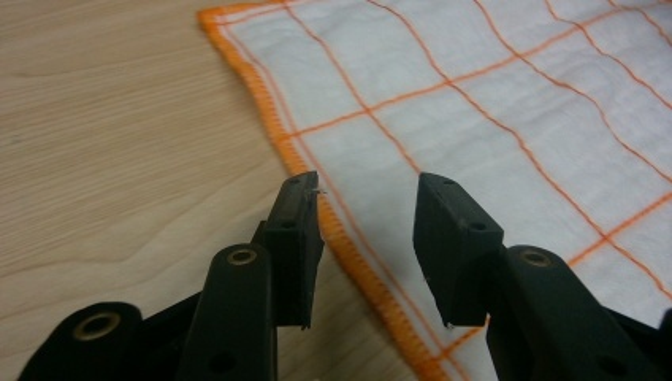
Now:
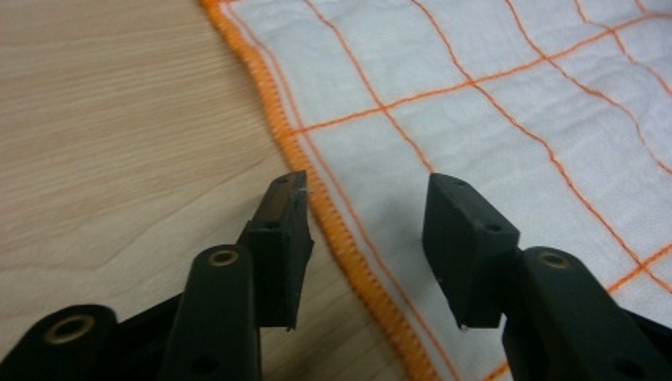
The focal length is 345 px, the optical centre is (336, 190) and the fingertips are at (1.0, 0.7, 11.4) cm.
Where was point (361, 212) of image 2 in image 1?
[350, 203]
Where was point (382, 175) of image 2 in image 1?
[368, 169]
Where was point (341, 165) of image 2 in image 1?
[331, 163]
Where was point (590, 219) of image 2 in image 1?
[557, 198]
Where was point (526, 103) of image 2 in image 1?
[499, 98]
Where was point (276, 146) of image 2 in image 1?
[273, 149]
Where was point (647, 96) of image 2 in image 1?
[611, 84]
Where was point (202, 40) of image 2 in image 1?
[204, 60]
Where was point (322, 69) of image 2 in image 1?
[312, 79]
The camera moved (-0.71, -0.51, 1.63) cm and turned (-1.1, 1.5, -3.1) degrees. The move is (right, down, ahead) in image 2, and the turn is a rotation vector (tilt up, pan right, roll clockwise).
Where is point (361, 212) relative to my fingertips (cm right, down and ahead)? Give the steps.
Same point in image 1: (350, 203)
Lens distortion: small
Without the rotation = (350, 203) rotated by (1.1, -1.5, 3.1) degrees = (340, 197)
Parallax in x = 340 - 361 = -21 px
Pixels from centre = 340 - 336 = 4 px
Depth = (focal length * move right - pixels from centre * move ahead) / parallax = (345 * (-0.71) - 4 * 1.63) / (-21) = (-244.95 - 6.52) / (-21) = -251.47 / (-21) = 12.0 cm
Right of the camera = (x - centre x) * depth / focal length = (361 - 336) * 12.0 / 345 = 0.9 cm
Down from the camera = (y - centre y) * depth / focal length = (212 - 190) * 12.0 / 345 = 0.8 cm
From the fingertips = (right, down, depth) - fingertips = (0.9, 0.8, 12.0) - (1.0, 0.7, 11.4) = (-0.1, 0.1, 0.6) cm
Is that point where the fingertips would close? maybe
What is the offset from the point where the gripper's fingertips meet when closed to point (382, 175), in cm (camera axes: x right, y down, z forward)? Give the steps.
Same point in image 1: (368, 169)
Lens distortion: small
Without the rotation = (368, 169) rotated by (1.1, -1.5, 3.1) degrees = (360, 164)
Parallax in x = 360 - 382 = -22 px
Pixels from centre = 360 - 336 = 24 px
Depth = (focal length * move right - pixels from centre * move ahead) / parallax = (345 * (-0.71) - 24 * 1.63) / (-22) = (-244.95 - 39.12) / (-22) = -284.07 / (-22) = 12.9 cm
Right of the camera = (x - centre x) * depth / focal length = (382 - 336) * 12.9 / 345 = 1.7 cm
Down from the camera = (y - centre y) * depth / focal length = (175 - 190) * 12.9 / 345 = -0.6 cm
From the fingertips = (right, down, depth) - fingertips = (1.7, -0.6, 12.9) - (1.0, 0.7, 11.4) = (0.7, -1.3, 1.5) cm
Is that point where the fingertips would close? no
